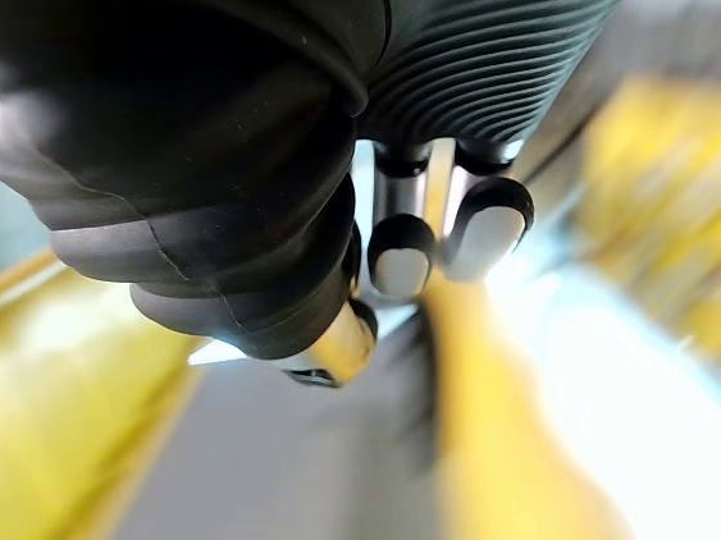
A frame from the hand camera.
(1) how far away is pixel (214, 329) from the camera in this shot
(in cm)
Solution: 7.4 cm.
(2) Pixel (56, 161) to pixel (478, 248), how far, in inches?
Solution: 4.0 in.
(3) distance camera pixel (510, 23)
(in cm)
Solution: 6.4 cm.
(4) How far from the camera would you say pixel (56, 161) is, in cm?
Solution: 4.4 cm.
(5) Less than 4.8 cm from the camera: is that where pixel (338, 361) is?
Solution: Nope.
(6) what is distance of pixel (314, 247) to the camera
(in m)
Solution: 0.074 m.
